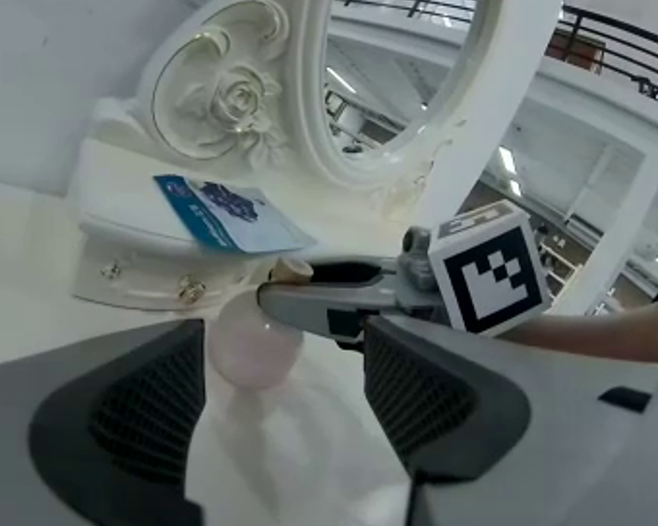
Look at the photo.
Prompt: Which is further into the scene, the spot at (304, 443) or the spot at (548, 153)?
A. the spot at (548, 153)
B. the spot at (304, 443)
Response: A

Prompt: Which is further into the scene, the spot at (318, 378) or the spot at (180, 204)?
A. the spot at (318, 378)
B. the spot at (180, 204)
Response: A

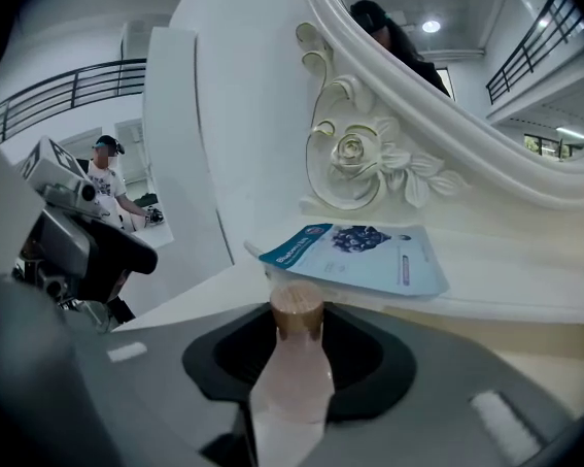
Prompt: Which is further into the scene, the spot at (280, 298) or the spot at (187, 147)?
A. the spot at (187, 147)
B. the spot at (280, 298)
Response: A

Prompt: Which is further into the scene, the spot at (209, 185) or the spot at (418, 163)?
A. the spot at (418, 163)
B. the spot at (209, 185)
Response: B

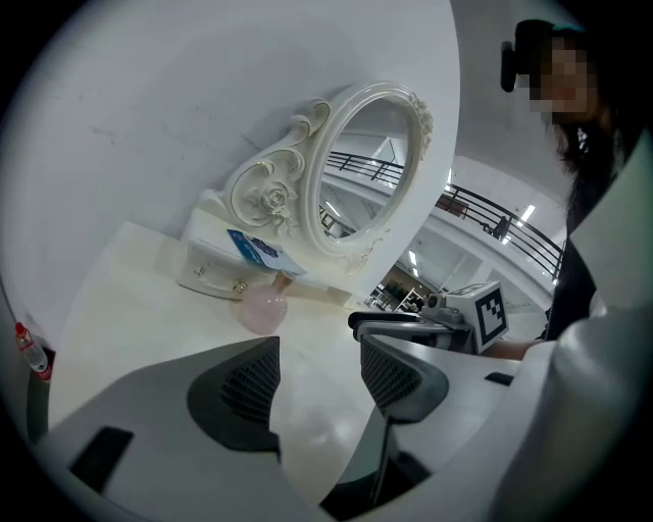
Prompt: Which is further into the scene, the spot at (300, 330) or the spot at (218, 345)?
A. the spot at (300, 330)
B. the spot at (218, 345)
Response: A

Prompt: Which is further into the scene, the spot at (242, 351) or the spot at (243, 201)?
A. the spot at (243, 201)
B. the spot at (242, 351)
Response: A

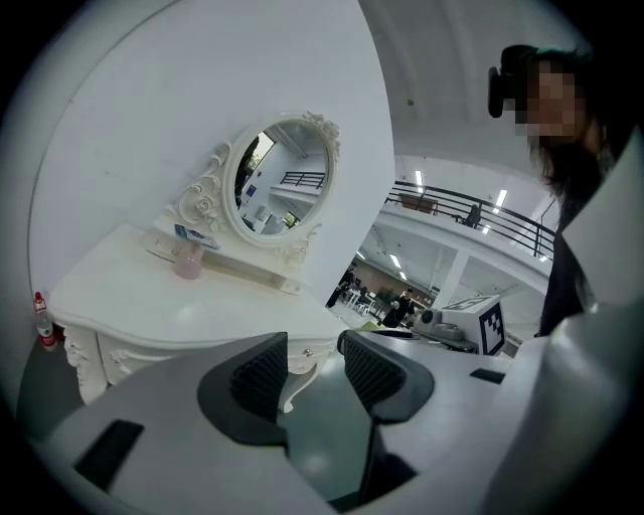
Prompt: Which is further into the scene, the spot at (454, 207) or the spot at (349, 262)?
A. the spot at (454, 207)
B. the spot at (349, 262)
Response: A

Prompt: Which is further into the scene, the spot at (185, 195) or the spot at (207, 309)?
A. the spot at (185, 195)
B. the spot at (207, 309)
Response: A

